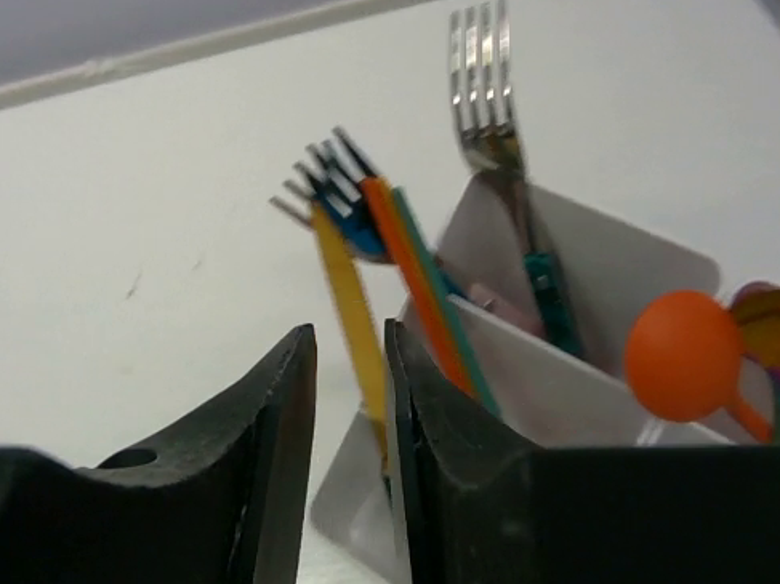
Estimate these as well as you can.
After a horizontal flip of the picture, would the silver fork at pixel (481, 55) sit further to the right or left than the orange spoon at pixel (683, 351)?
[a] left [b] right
b

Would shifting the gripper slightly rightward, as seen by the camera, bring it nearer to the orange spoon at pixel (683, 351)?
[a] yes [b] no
a

